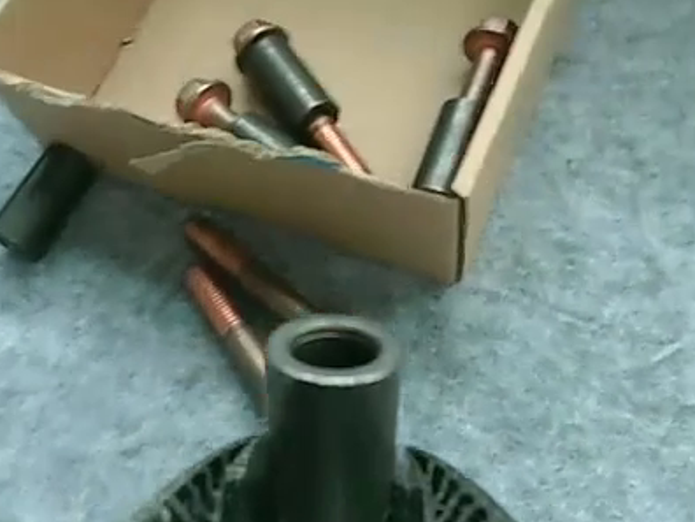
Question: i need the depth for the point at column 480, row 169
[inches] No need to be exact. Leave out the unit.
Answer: 8

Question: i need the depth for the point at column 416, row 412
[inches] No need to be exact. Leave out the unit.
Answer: 9

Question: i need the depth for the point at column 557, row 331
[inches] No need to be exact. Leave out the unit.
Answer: 9

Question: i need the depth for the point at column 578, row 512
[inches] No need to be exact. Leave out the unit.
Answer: 8

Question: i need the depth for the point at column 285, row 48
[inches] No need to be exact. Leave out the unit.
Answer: 10

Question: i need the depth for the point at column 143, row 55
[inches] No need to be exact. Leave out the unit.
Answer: 11

